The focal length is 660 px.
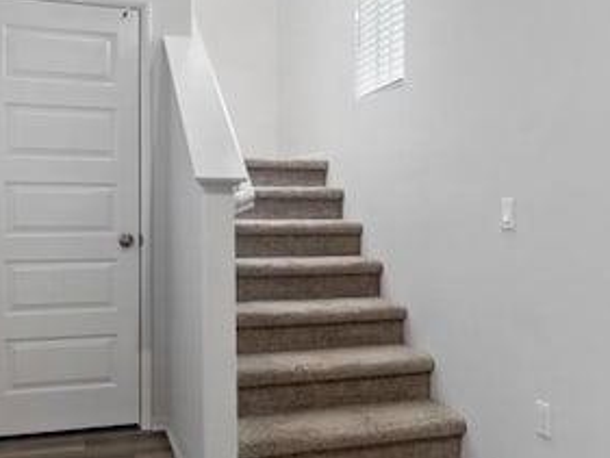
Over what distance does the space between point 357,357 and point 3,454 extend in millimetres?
1621

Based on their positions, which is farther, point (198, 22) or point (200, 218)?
point (198, 22)

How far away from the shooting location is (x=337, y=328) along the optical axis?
3.17m

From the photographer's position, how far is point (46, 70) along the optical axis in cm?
306

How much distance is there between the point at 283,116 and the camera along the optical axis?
16.1 ft

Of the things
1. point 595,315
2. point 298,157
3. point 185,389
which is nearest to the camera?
point 595,315

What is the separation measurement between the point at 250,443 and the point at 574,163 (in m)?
1.52

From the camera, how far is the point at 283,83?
193 inches

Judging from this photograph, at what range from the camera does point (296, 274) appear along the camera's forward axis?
3333 millimetres

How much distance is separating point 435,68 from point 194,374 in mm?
1683

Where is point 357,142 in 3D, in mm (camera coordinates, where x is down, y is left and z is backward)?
(-504, -291, -3783)

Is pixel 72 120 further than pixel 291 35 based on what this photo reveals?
No

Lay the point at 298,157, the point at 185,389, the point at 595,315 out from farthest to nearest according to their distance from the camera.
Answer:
the point at 298,157, the point at 185,389, the point at 595,315

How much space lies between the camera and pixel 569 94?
2.19m

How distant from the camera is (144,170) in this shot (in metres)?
3.23

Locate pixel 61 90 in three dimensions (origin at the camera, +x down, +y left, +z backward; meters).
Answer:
(-0.67, 1.17, -3.08)

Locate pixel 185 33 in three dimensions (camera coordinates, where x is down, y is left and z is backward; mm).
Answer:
(-1004, 617, -3305)

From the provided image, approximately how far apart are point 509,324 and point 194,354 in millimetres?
1197

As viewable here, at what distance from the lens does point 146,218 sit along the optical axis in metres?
3.24

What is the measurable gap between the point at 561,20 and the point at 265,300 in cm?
185

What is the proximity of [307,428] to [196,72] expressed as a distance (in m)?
1.62

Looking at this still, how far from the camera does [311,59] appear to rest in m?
4.42

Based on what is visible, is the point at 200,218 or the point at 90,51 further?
the point at 90,51
